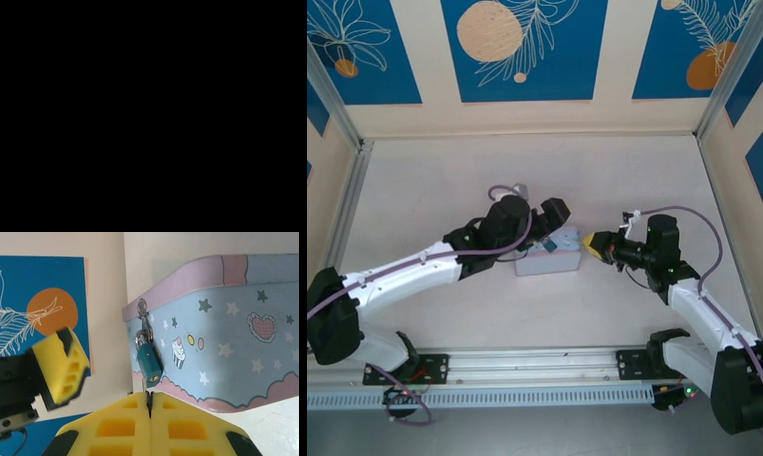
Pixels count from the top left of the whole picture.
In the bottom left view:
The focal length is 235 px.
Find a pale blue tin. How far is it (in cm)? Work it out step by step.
Pixel: (256, 332)
Edge pixels: (230, 255), (233, 411)
Size in pixels = √((233 − 230)² + (411 − 255)²) = 156 px
True size ≈ 7.1 cm
Distance = focal length × true size ÷ size in pixels = 235 × 7.1 ÷ 156 = 10.7 cm
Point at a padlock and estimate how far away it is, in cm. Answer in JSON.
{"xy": [149, 362], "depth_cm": 16.8}
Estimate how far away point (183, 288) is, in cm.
11.9
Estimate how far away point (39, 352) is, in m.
0.207
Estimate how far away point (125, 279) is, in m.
0.850
